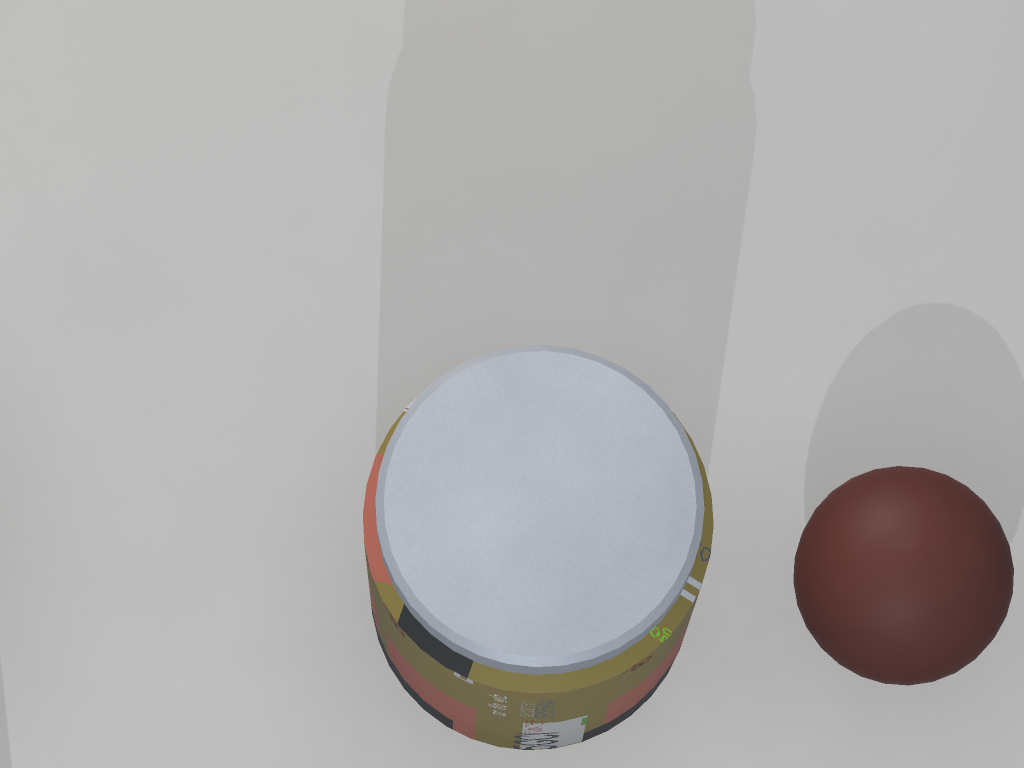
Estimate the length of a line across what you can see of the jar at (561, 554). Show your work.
Real span ≈ 8.3 cm
Edges: (365, 497), (697, 595)
Apparent span = √((697 − 365)² + (595 − 497)²) = 346 px
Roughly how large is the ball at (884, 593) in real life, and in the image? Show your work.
Real span ≈ 5.6 cm
Edges: (826, 652), (980, 498)
Apparent span = √((980 − 826)² + (652 − 498)²) = 218 px
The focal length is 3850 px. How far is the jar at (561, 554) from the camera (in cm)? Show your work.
Depth = focal length × real span / apparent span = 3850 × 8.3 / 346 = 92.4 cm
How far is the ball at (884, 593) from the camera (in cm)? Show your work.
Depth = focal length × real span / apparent span = 3850 × 5.6 / 218 = 98.9 cm
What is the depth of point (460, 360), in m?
1.04
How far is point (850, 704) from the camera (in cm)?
101.7
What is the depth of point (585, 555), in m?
0.90
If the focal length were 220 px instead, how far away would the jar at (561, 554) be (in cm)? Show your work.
Depth = focal length × real span / apparent span = 220 × 8.3 / 346 = 5.3 cm
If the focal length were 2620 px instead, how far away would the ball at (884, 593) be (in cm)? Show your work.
Depth = focal length × real span / apparent span = 2620 × 5.6 / 218 = 67.3 cm
